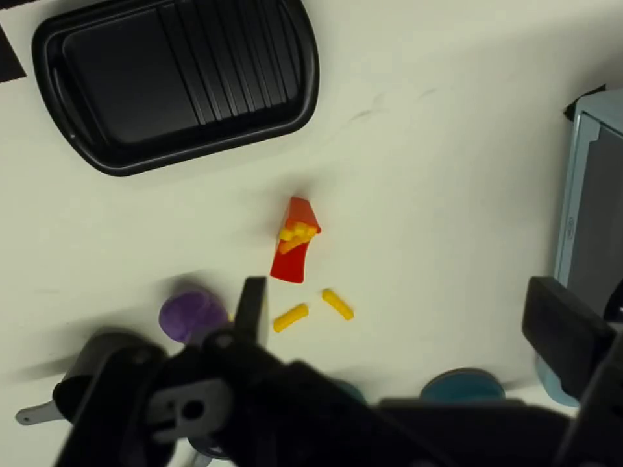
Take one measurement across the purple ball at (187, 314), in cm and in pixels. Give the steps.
Physical size ≈ 7.1 cm
Edges: (161, 327), (218, 301)
Apparent size = sqrt((218 - 161)^2 + (327 - 301)^2) = 63 px
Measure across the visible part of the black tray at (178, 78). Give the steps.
Physical size ≈ 26.0 cm
Edges: (46, 107), (313, 37)
Apparent size = sqrt((313 - 46)^2 + (107 - 37)^2) = 276 px
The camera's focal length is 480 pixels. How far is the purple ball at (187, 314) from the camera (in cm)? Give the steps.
Distance from the camera = focal length * physical size / apparent size = 480 * 7.1 / 63 = 54.1 cm
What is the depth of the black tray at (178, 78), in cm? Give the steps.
Distance from the camera = focal length * physical size / apparent size = 480 * 26.0 / 276 = 45.2 cm
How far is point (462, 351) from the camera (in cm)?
67.3
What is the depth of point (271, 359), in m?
0.106
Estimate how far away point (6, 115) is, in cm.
47.9
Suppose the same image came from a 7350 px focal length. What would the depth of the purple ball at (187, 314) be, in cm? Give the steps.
Distance from the camera = focal length * physical size / apparent size = 7350 * 7.1 / 63 = 828.3 cm
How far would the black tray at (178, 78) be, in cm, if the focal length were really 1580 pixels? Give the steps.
Distance from the camera = focal length * physical size / apparent size = 1580 * 26.0 / 276 = 148.8 cm
